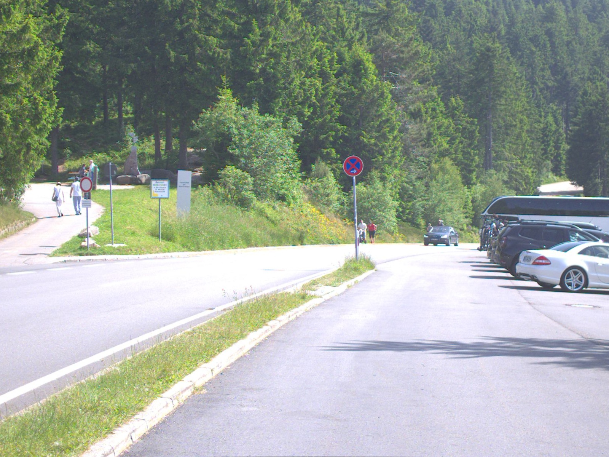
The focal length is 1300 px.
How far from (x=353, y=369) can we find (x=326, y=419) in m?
3.31

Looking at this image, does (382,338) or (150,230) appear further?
(150,230)

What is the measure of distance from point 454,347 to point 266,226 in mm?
57577

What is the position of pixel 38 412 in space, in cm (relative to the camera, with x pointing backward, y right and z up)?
(-913, -186, -128)

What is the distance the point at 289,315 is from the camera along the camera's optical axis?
723 inches

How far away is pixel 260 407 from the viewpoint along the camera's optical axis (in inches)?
405

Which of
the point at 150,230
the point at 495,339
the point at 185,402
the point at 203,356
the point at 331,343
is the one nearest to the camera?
the point at 185,402

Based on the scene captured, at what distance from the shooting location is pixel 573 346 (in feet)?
53.5

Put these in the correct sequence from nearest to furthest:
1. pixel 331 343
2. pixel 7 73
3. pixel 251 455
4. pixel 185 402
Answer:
pixel 251 455, pixel 185 402, pixel 331 343, pixel 7 73

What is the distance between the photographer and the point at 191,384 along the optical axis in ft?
35.7

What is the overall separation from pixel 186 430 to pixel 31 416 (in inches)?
44.5

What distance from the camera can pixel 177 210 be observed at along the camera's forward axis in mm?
68540

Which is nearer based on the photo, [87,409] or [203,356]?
[87,409]

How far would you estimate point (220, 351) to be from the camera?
1318 cm

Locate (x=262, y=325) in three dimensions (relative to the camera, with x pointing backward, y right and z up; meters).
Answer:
(-16.37, -0.53, -1.21)

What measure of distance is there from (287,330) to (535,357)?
3874mm

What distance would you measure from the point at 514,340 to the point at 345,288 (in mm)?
12126

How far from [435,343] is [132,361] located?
179 inches

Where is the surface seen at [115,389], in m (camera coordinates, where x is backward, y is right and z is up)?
(-10.00, -1.45, -1.23)

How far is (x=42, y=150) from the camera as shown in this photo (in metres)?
54.8

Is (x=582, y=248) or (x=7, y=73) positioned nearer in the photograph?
(x=582, y=248)

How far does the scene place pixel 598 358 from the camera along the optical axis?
14593 mm

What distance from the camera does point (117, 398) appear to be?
9.66 m
